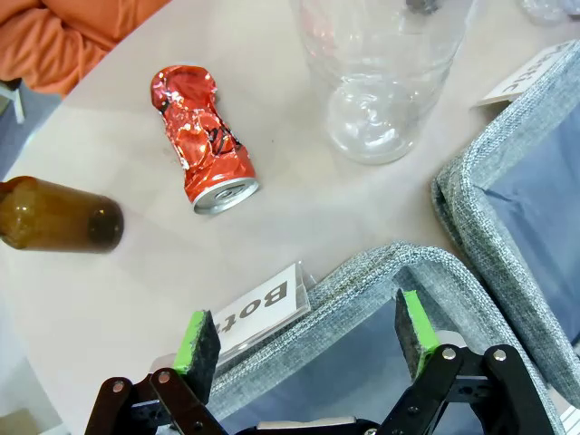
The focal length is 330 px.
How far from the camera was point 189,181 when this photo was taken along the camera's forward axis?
222 mm

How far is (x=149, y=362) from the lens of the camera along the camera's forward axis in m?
0.26

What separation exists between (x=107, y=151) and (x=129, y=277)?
0.13m

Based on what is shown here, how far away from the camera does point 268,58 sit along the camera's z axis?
10.71 inches

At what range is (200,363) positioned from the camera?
0.11 m

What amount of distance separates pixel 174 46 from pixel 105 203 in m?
0.17

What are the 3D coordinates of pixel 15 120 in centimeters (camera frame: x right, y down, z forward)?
(-117.4, -43.4, 100.3)

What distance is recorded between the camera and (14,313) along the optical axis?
0.30m

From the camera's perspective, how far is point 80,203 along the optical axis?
0.22 meters

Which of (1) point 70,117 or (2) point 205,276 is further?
(1) point 70,117

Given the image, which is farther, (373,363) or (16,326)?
(16,326)

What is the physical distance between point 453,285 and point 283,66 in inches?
8.81

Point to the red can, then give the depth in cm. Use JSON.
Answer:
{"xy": [203, 149], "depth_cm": 22.3}

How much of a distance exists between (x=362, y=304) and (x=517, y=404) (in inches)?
6.34

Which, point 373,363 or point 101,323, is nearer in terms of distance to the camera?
point 373,363

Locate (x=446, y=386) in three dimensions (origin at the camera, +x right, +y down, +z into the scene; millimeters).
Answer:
(43, 45, 76)

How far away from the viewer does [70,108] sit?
30.7 centimetres

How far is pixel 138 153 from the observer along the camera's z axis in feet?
0.93
